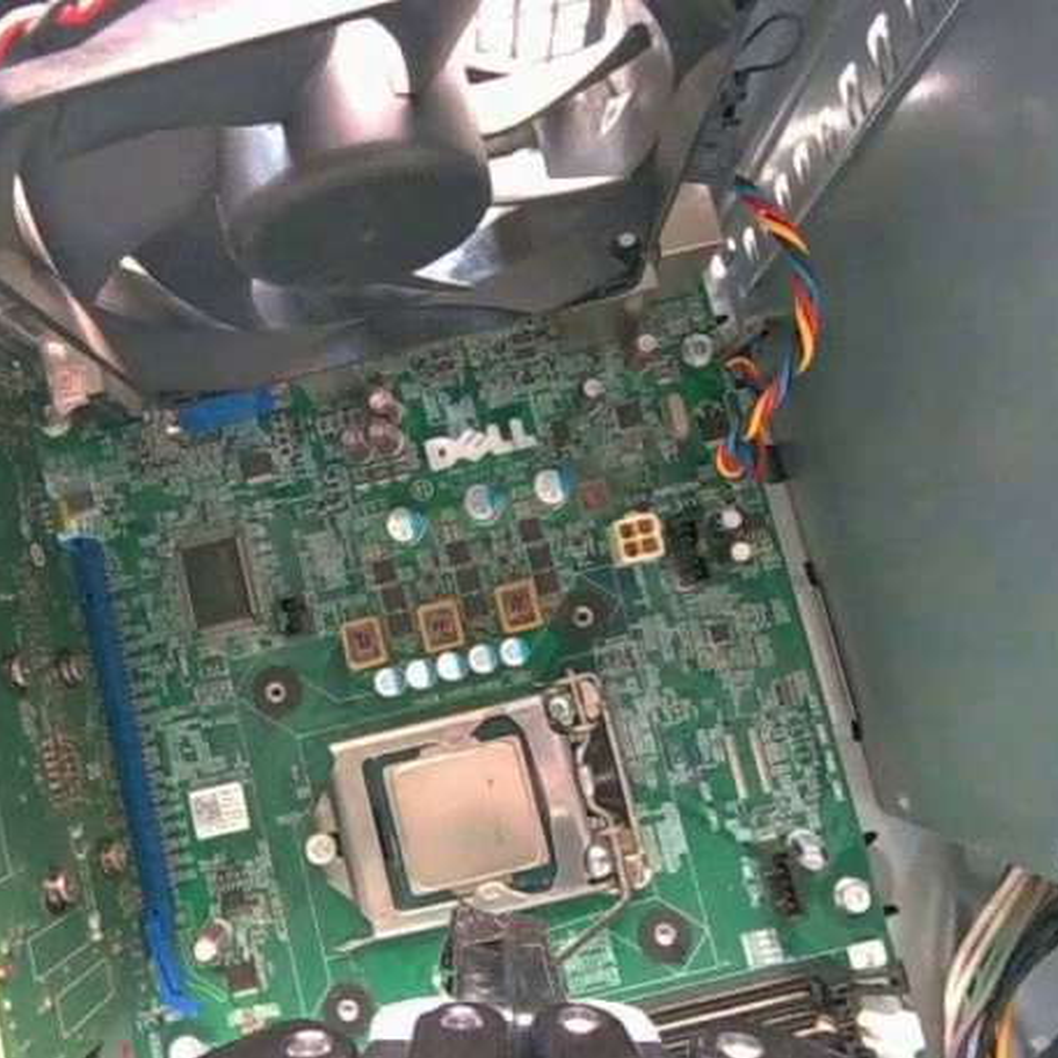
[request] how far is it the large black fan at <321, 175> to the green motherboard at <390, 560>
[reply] 119 millimetres
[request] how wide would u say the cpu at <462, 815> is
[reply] 32 millimetres
